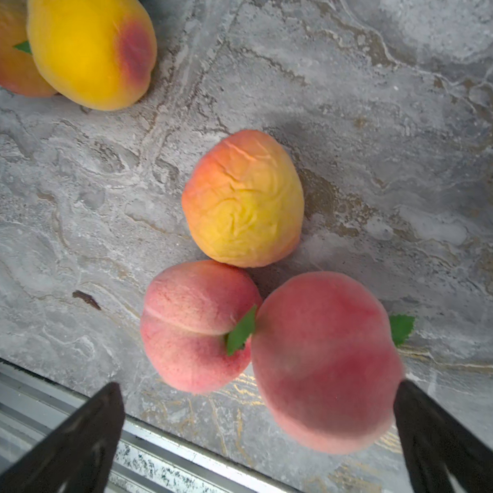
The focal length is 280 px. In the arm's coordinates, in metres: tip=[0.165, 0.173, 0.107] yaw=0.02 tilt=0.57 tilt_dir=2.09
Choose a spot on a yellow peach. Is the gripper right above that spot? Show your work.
Yellow peach: at (243, 201)
Going straight down, the gripper lands at: (282, 367)
Gap right in the picture ≈ -0.022 m
Gap up in the picture ≈ 0.069 m
Picture right, in the arm's axes = (cos(yaw), sin(yaw)) = (cos(0.02), sin(0.02)) = (1.000, 0.020)
Picture up, in the arm's axes = (-sin(yaw), cos(yaw)) = (-0.020, 1.000)
Move = gap right · picture right + gap up · picture up = -0.022 · (1.000, 0.020) + 0.069 · (-0.020, 1.000) = (-0.023, 0.069) m
New position = tip + move = (0.165, 0.173) + (-0.023, 0.069) = (0.142, 0.242) m
Distance to move = √((-0.023)² + 0.069²) = 0.073 m
Lined up (within 0.02 m)? 0.073 ≥ 0.02, so no
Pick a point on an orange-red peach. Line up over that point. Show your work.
Orange-red peach: at (328, 367)
Going straight down, the gripper lands at: (282, 367)
Gap right in the picture ≈ 0.019 m
Gap up in the picture ≈ 0.003 m
Picture right, in the arm's axes = (cos(yaw), sin(yaw)) = (cos(0.02), sin(0.02)) = (1.000, 0.020)
Picture up, in the arm's axes = (-sin(yaw), cos(yaw)) = (-0.020, 1.000)
Move = gap right · picture right + gap up · picture up = 0.019 · (1.000, 0.020) + 0.003 · (-0.020, 1.000) = (0.019, 0.003) m
New position = tip + move = (0.165, 0.173) + (0.019, 0.003) = (0.184, 0.176) m
Distance to move = √(0.019² + 0.003²) = 0.019 m
Lined up before moving (within 0.02 m)? 0.019 < 0.02, so yes
